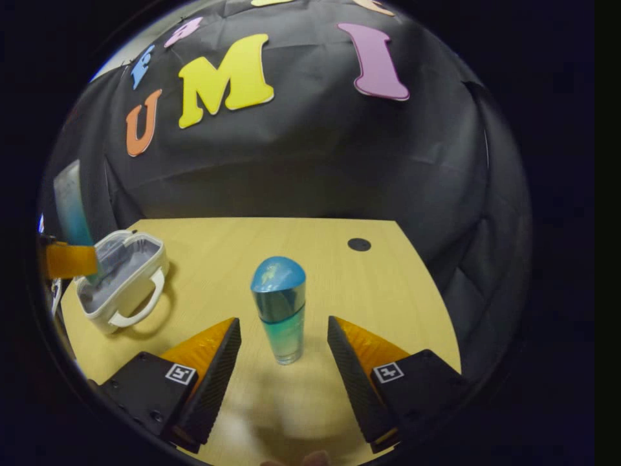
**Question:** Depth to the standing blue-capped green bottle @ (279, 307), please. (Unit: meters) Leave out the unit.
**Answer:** 0.123

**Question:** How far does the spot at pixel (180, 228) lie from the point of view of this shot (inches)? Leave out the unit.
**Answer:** 22.1

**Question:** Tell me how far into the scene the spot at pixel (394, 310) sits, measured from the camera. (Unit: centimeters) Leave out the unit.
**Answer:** 27.0

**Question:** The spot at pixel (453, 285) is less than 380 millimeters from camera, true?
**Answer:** nope

